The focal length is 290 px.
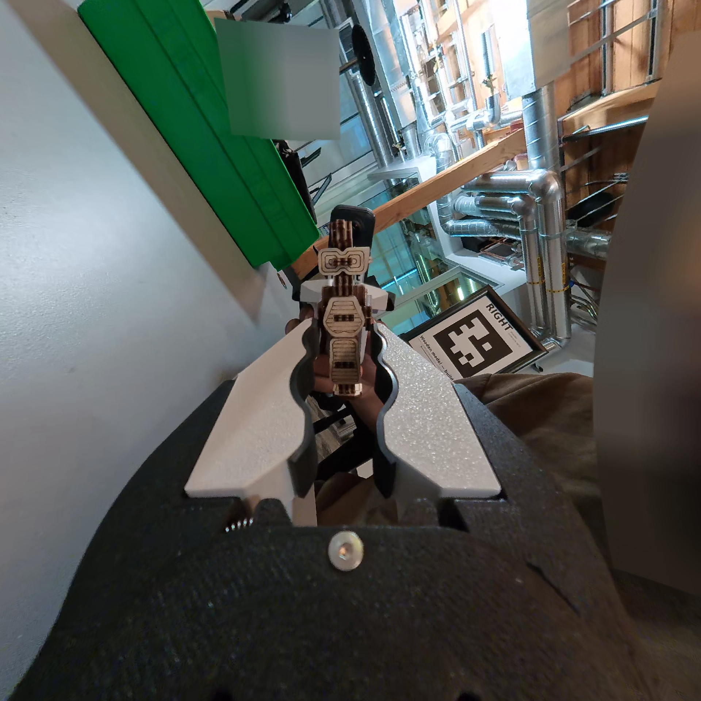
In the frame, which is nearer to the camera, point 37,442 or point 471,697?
point 471,697

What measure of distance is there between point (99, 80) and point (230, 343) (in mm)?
242

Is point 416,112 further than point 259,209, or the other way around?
point 416,112

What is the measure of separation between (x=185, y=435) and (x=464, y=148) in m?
4.572

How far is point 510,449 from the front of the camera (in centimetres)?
7.2

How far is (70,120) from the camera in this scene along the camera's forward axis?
0.576 feet

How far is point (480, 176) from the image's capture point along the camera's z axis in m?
2.871

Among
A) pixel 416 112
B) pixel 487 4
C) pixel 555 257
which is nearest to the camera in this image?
pixel 555 257

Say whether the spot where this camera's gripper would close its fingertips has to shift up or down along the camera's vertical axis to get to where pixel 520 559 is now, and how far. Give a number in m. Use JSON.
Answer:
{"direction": "down", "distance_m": 0.052}

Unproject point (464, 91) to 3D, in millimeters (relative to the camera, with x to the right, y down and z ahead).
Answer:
(1440, -3264, 3701)

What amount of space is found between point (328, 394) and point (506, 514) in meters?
0.237

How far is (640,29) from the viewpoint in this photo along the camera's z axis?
6.592 ft

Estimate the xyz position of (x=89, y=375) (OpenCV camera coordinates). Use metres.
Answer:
(-0.096, 0.009, 0.108)

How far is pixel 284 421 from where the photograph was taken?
8.0cm

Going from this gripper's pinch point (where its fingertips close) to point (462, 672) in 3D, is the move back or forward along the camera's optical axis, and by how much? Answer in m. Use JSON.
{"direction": "back", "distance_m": 0.114}

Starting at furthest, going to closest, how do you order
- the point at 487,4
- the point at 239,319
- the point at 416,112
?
the point at 416,112
the point at 487,4
the point at 239,319

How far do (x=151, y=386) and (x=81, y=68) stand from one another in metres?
0.268

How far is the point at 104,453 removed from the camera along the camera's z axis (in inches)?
3.91

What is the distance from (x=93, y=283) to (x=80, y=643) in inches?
5.36

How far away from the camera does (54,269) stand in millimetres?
116

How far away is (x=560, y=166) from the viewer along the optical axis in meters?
2.593

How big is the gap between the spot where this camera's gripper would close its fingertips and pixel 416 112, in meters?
5.109

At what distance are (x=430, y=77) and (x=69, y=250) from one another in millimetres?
5236

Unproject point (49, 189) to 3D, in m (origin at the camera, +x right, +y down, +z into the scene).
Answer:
(-0.137, -0.073, 0.134)

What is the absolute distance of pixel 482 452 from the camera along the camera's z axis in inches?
2.82

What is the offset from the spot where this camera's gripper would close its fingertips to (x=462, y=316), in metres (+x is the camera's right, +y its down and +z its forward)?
(0.318, -0.082, 0.684)

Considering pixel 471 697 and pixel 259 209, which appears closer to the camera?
pixel 471 697
